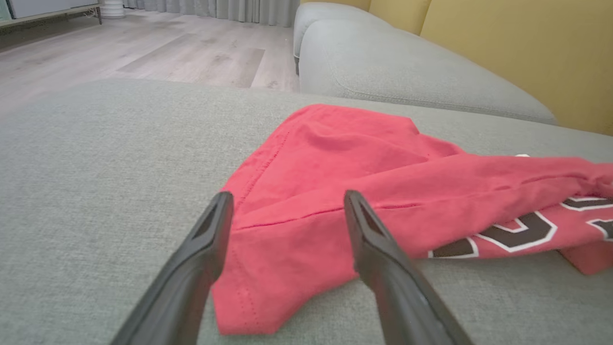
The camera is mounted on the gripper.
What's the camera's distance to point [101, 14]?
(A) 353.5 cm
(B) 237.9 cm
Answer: (B)
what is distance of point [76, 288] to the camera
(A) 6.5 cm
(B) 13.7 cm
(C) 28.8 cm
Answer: (B)
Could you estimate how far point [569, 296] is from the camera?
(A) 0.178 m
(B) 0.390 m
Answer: (A)
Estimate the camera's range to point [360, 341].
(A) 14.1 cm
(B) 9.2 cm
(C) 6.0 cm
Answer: (A)
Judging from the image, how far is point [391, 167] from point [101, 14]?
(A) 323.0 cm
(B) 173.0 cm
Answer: (A)
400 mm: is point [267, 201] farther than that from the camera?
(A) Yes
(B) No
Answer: (B)
